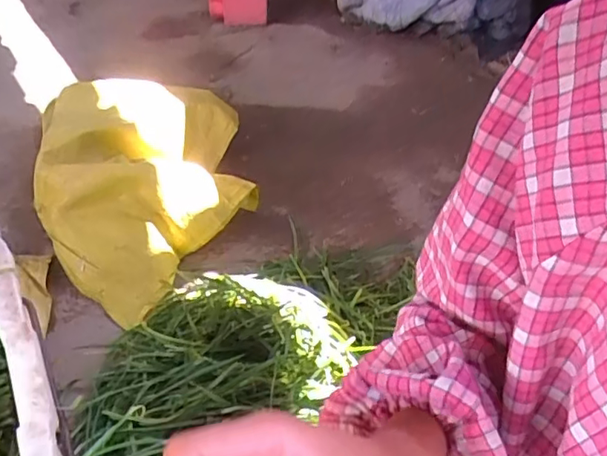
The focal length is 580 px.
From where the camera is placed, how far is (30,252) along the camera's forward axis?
1.099 m

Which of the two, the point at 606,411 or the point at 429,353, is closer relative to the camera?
the point at 606,411

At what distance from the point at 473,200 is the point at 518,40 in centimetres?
189.3

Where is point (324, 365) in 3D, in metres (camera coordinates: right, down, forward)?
(0.030, 0.195, 0.816)

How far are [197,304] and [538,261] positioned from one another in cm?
73.0

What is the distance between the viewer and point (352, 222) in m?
1.184

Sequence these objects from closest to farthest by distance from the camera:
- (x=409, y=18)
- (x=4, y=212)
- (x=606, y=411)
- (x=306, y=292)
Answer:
(x=606, y=411), (x=306, y=292), (x=4, y=212), (x=409, y=18)

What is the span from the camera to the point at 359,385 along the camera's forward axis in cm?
27.7

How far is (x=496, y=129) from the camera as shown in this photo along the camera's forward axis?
282mm

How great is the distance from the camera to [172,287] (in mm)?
1018

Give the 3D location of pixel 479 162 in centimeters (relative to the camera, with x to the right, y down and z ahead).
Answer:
(8.8, -3.3, 28.7)

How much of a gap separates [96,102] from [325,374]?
2.480ft

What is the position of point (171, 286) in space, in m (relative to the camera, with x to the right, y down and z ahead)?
(-0.235, 0.103, 1.020)

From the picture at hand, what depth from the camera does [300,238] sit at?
1.146 m

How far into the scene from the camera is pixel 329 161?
1318 mm

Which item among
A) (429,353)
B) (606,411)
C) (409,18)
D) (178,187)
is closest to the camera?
(606,411)

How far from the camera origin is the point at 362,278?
41.84 inches

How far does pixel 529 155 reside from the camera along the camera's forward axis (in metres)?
0.248

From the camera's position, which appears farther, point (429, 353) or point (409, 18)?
point (409, 18)

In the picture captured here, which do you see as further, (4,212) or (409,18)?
(409,18)

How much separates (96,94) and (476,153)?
1.056 metres

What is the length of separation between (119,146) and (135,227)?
0.156 m

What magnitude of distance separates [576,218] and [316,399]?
25.05 inches
